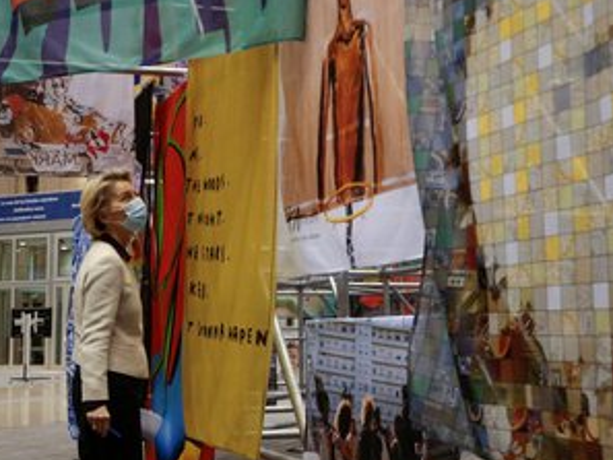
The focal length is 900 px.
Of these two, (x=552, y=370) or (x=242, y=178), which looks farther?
(x=242, y=178)

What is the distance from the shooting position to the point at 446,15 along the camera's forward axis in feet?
6.35

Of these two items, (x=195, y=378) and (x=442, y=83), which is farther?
(x=195, y=378)

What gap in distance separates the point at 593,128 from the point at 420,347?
0.68 metres

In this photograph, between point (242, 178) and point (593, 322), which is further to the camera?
point (242, 178)

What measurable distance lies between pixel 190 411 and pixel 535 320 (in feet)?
7.30

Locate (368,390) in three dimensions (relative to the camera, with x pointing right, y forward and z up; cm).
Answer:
(17, 251, -44)

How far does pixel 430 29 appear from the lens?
202 centimetres

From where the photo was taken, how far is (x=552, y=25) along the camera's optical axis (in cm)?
164

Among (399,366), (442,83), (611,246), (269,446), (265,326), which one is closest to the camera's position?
(611,246)

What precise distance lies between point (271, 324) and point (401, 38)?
1146 mm

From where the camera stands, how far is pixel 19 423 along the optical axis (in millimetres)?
10917

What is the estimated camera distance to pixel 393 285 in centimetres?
581

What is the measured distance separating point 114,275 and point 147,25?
0.92 m

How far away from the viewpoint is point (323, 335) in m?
2.81

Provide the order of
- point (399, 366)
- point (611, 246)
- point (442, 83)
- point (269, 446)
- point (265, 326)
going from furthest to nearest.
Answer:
1. point (269, 446)
2. point (265, 326)
3. point (399, 366)
4. point (442, 83)
5. point (611, 246)

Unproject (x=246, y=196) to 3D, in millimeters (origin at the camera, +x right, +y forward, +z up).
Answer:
(-224, 3311, 123)

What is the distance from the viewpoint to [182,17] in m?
2.90

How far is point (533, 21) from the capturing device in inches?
66.3

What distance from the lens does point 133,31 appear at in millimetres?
2990

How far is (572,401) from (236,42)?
1.72 m

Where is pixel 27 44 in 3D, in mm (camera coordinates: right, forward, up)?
(-1031, 3230, 687)

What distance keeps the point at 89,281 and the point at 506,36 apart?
2.02 meters
